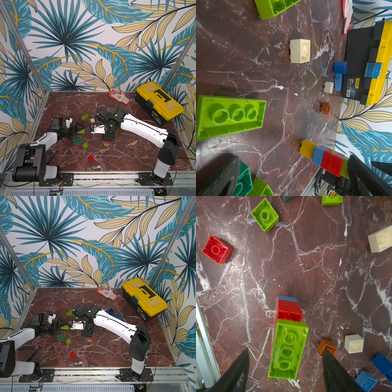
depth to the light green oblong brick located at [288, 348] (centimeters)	11.6
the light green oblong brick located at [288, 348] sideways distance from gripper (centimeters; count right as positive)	0.2
